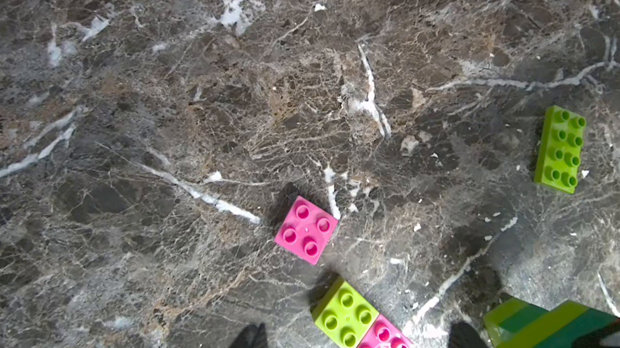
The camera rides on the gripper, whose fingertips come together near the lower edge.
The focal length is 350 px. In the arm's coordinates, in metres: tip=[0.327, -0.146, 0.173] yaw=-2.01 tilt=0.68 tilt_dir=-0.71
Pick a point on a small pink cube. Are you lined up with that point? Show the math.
Small pink cube: pixel (310, 223)
Going straight down, the gripper lands at: (306, 263)
Error right in the image ≈ 0.002 m
Error up in the image ≈ 0.024 m
Image right, in the arm's axes = (cos(yaw), sin(yaw)) = (cos(-2.01), sin(-2.01)) = (-0.425, -0.905)
Image up, in the arm's axes = (-sin(yaw), cos(yaw)) = (0.905, -0.425)
Move = error right × image right + error up × image up = 0.002 × (-0.425, -0.905) + 0.024 × (0.905, -0.425) = (0.021, -0.012) m
New position = tip + move = (0.327, -0.146) + (0.021, -0.012) = (0.348, -0.158) m
Distance to move = √(0.021² + (-0.012)²) = 0.024 m
Lined up (within 0.02 m)? 0.024 ≥ 0.02, so no
